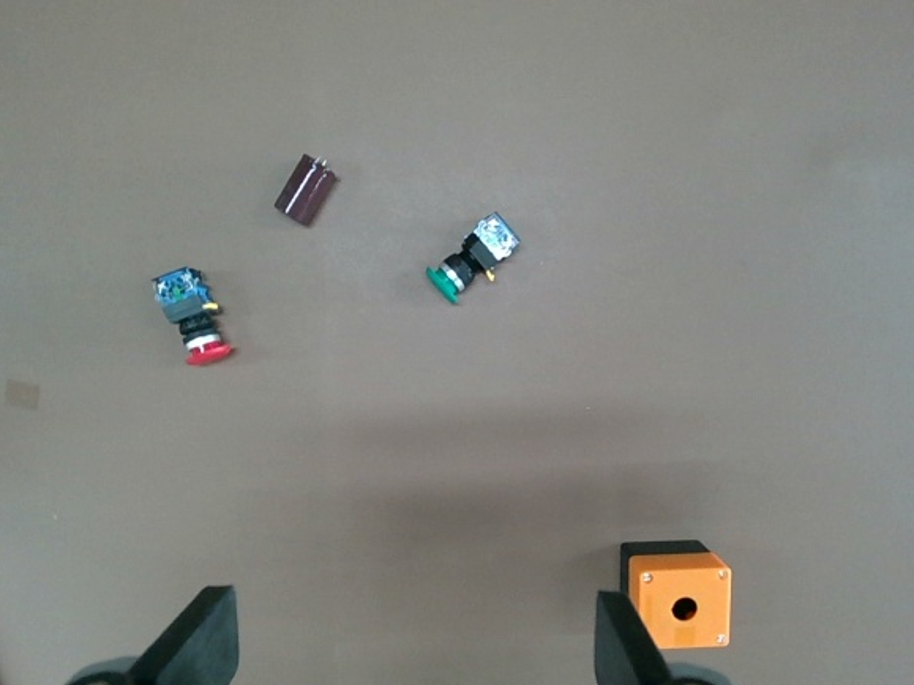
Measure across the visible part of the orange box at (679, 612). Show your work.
True size ≈ 8.0 cm
Opposite edges: (679, 553), (679, 649)
Size in pixels = 649 − 553 = 96 px
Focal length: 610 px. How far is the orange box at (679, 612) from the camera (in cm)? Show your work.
Distance = focal length × true size / size in pixels = 610 × 8.0 / 96 = 50.8 cm
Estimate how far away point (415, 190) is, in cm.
52.4
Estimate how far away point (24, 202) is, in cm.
52.4
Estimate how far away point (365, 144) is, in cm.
51.9
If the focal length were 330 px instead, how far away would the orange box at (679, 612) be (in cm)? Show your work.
Distance = focal length × true size / size in pixels = 330 × 8.0 / 96 = 27.5 cm
